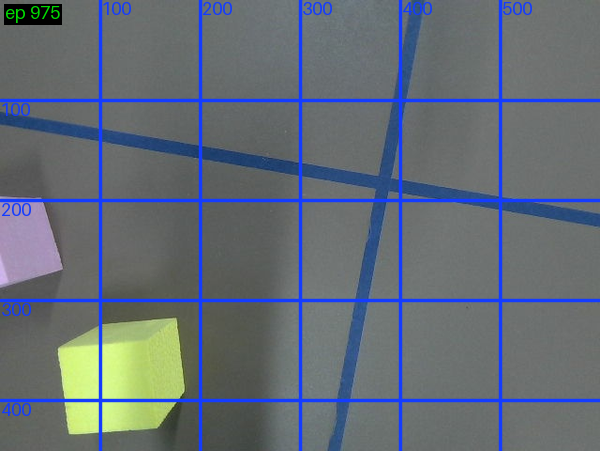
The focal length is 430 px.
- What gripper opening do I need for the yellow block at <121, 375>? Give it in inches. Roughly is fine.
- Around 3 in.
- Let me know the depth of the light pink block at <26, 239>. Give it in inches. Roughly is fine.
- Around 12 in.
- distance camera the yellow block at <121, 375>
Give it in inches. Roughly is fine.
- Around 11 in.
